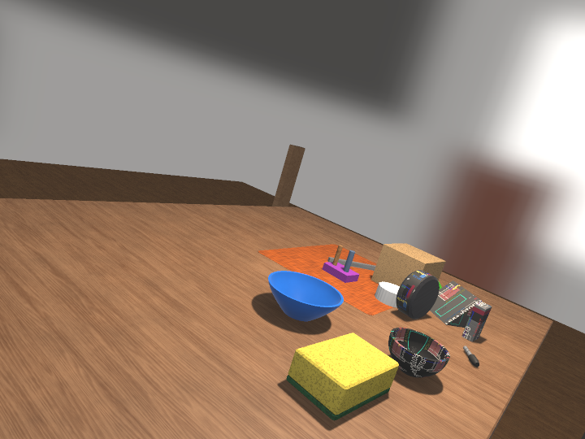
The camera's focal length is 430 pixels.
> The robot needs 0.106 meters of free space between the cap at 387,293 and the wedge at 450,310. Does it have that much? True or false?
false
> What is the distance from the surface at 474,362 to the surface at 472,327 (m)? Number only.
0.105
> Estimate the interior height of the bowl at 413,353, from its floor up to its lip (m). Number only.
0.038
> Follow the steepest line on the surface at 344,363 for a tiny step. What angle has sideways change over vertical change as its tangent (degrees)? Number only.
90
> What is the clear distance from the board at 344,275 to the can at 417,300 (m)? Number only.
0.116
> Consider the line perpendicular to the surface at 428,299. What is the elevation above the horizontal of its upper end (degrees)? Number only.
0
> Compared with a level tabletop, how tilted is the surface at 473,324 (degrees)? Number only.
90
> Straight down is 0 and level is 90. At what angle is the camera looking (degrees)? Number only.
78
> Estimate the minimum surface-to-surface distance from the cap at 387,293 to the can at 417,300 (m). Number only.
0.008
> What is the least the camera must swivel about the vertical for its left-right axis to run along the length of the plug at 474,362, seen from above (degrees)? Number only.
88
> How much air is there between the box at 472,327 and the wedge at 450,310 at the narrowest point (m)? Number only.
0.019
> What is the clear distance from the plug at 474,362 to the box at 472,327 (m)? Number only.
0.053
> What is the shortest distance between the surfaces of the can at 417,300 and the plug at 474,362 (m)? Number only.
0.093
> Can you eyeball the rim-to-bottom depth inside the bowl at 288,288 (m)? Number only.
0.040
